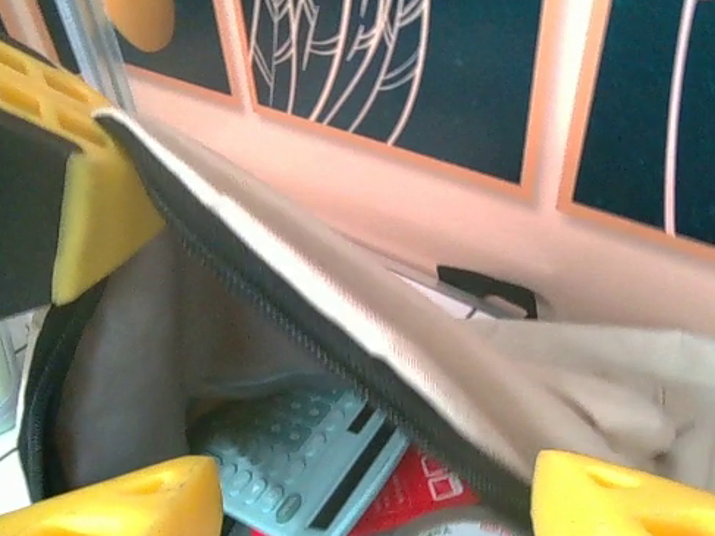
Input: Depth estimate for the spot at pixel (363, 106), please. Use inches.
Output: I'd say 20.8 inches.
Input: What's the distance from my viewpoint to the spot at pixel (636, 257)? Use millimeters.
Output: 431 millimeters, roughly.
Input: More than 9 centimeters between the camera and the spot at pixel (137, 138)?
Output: yes
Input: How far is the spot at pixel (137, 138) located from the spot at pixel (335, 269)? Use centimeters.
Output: I get 4.9 centimeters.
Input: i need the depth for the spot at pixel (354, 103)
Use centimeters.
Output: That's 53.3 centimeters.
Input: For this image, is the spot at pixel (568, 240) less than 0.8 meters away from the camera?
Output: yes
